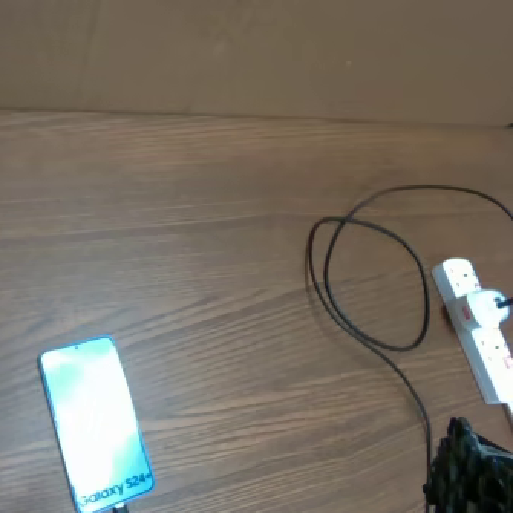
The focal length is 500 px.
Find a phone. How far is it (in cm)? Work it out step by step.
Pixel: (95, 423)
Endpoints: (72, 345), (117, 503)
Size in the image = sqrt((117 - 72)^2 + (503 - 345)^2) = 164 px
Real size ≈ 15.5 cm
Distance = focal length * real size / size in the image = 500 * 15.5 / 164 = 47.3 cm
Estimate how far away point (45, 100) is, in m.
0.580
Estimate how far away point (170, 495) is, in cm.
48.8
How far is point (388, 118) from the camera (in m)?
0.813
